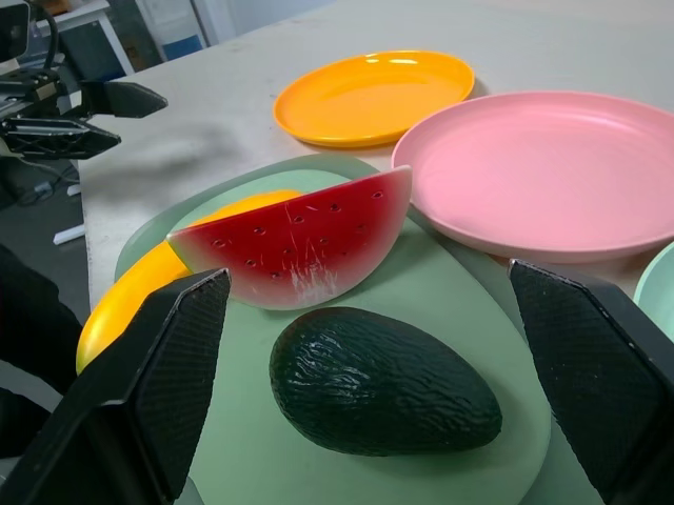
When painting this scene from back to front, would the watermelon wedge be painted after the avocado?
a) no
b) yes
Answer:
a
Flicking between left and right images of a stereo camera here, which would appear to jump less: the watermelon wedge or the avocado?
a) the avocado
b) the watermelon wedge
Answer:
b
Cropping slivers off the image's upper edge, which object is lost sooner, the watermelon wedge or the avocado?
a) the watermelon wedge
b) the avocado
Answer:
a
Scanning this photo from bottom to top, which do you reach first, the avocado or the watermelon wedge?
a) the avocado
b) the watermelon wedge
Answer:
a
